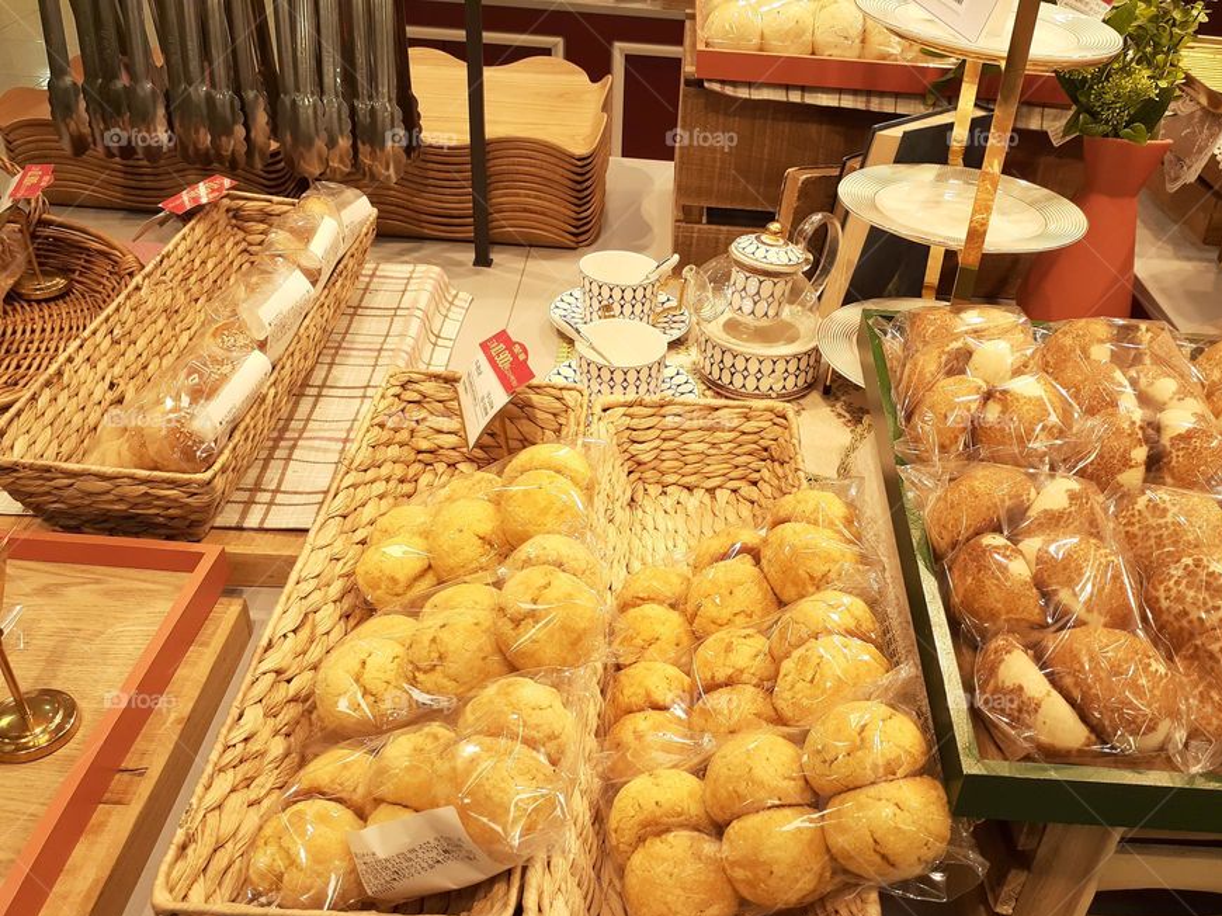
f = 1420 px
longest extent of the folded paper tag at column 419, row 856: 95 millimeters
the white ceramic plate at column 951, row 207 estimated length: 233 millimeters
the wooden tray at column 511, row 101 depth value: 1798 millimeters
